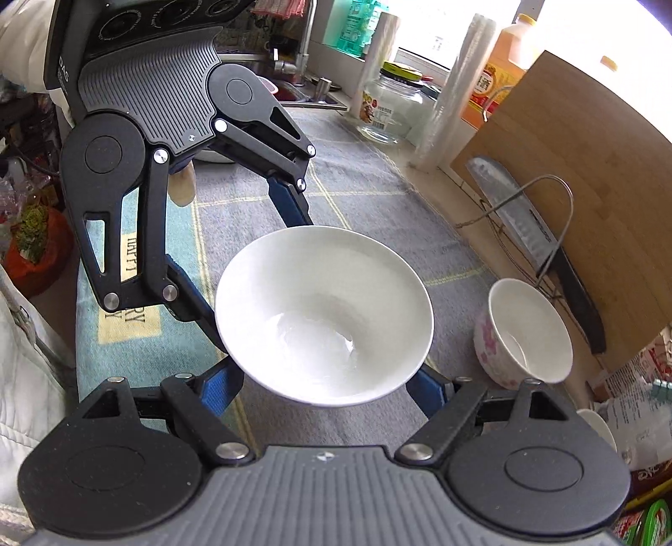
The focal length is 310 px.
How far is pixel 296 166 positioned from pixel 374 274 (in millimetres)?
82

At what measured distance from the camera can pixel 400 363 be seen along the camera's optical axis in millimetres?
133

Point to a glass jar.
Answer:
(390,109)

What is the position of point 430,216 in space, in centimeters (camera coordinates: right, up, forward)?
(14.2, 9.8, 39.5)

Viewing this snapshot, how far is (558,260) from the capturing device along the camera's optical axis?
0.900 feet

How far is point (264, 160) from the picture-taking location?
0.17m

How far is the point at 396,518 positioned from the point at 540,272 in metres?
0.36

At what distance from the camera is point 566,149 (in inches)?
10.44

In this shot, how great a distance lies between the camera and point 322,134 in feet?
1.58

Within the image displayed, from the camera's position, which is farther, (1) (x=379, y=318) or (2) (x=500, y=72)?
(2) (x=500, y=72)

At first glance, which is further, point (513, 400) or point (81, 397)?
point (81, 397)

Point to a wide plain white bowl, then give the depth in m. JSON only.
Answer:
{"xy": [323, 311], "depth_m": 0.175}

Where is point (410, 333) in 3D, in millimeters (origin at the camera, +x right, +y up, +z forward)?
(41, -21, 145)

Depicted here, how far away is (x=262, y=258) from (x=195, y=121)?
0.265ft

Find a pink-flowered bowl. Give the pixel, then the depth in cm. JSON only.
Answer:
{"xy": [521, 336], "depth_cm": 27.5}

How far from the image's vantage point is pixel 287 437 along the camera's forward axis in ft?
0.62

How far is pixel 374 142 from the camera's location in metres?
0.52

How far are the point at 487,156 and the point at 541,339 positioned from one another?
0.25 metres

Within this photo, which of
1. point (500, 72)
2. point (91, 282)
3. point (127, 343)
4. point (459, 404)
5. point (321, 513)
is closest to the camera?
point (321, 513)

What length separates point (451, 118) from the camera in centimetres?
41.1
